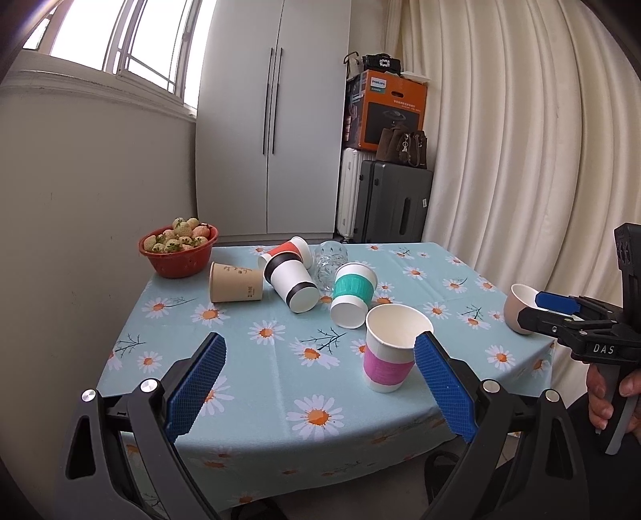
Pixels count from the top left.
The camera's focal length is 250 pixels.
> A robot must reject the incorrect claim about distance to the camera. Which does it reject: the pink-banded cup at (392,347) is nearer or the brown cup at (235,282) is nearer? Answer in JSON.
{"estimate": "the brown cup is nearer"}
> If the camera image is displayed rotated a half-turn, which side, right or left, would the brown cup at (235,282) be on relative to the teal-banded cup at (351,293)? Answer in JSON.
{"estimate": "right"}
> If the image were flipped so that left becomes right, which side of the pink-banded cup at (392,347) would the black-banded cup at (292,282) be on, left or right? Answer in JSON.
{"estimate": "right"}
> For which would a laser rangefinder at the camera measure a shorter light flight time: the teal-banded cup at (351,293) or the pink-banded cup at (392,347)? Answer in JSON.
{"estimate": "the pink-banded cup"}
